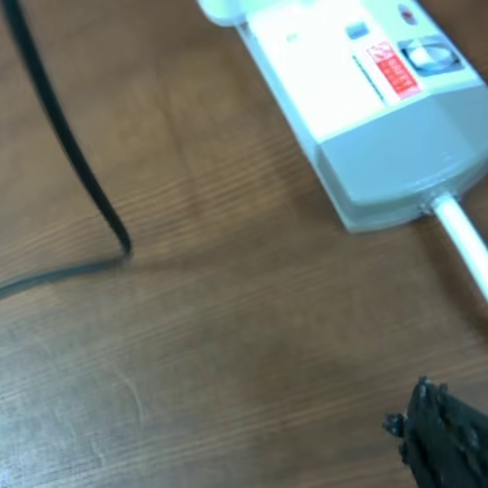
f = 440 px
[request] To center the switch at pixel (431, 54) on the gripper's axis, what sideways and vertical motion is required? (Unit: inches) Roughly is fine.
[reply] 3 in to the right, then 3 in up.
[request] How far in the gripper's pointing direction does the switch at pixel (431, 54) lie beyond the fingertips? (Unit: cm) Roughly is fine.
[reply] Around 11 cm.
